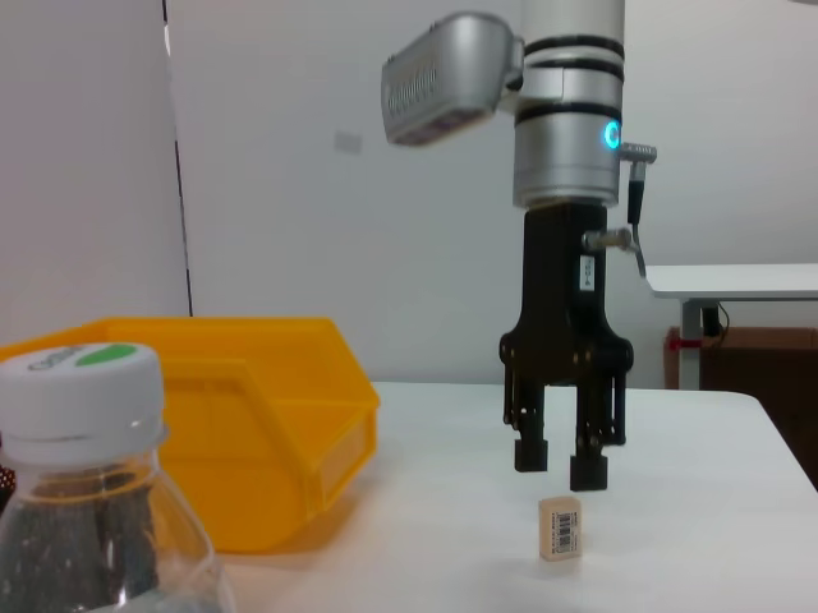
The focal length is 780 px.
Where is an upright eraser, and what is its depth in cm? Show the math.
Pixel: (560, 526)
Endpoints: (559, 497), (559, 560)
Apparent size = 560 − 497 = 63 px
Real size ≈ 3.6 cm
Distance from the camera = focal length × real size ÷ apparent size = 780 × 3.6 ÷ 63 = 44.6 cm
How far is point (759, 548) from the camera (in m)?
0.439
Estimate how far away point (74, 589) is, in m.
0.147
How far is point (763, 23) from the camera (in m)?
2.407
